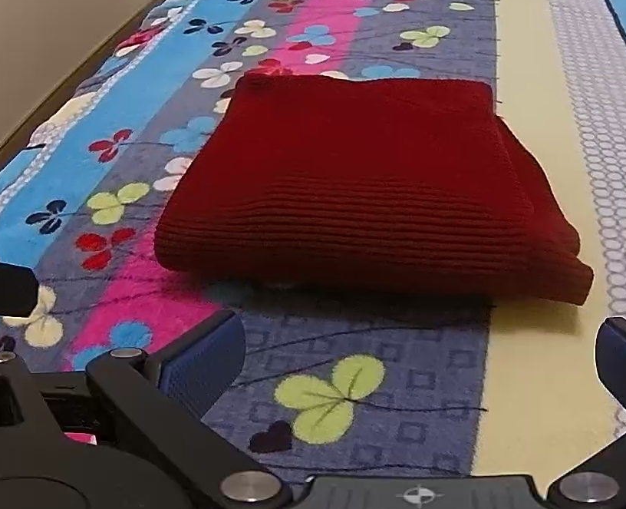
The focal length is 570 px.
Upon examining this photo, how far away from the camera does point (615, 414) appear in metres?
0.341

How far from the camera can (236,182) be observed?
464mm

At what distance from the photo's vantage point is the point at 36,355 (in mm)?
449

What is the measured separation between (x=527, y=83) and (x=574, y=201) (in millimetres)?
233

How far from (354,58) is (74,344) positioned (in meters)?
0.520

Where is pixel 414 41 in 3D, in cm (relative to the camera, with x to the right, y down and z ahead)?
(14.0, -30.3, 77.1)

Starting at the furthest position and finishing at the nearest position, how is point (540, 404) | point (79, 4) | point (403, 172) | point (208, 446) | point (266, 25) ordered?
point (79, 4) → point (266, 25) → point (403, 172) → point (540, 404) → point (208, 446)

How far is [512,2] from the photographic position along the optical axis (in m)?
0.838

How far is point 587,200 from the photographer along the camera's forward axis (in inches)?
19.16

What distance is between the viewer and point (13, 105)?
1555 mm

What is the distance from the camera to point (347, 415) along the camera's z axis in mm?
383

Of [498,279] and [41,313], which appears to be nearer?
[498,279]

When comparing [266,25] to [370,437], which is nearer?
[370,437]

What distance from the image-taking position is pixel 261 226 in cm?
42.5

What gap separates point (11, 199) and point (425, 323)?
49.0cm

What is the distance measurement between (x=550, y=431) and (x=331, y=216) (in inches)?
8.43

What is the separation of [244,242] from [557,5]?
2.346 feet

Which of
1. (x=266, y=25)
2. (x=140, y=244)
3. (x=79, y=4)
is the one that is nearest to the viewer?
(x=140, y=244)

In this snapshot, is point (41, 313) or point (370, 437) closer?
point (370, 437)

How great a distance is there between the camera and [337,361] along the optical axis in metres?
0.413

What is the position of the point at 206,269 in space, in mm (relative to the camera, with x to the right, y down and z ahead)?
(-85, 13, 456)

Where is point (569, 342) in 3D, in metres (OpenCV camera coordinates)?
(0.184, 0.068, 0.387)

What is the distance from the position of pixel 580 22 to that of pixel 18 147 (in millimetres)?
1578
